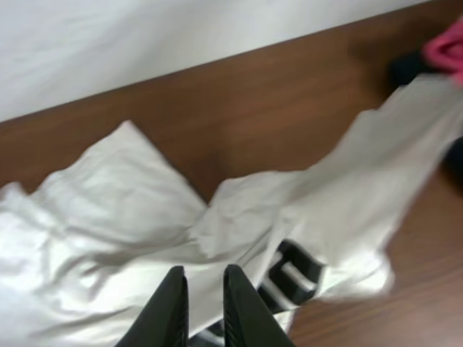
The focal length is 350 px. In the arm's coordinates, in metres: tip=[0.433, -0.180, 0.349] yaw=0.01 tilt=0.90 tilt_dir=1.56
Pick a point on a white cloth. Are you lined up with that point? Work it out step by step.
White cloth: at (78, 246)
Where the gripper would land if lowered straight down: (199, 317)
Offset right in the image: about -0.152 m
Offset up in the image: about 0.079 m
Image right, in the arm's axes = (cos(yaw), sin(yaw)) = (cos(0.01), sin(0.01)) = (1.000, 0.010)
Image up, in the arm's axes = (-sin(yaw), cos(yaw)) = (-0.010, 1.000)
Move = offset right * image right + offset up * image up = -0.152 * (1.000, 0.010) + 0.079 * (-0.010, 1.000) = (-0.153, 0.077) m
New position = tip + move = (0.433, -0.180) + (-0.153, 0.077) = (0.280, -0.103) m
Length of the move = sqrt((-0.153)^2 + 0.077^2) = 0.171 m
Lined up (within 0.02 m)? 0.171 >= 0.02, so no
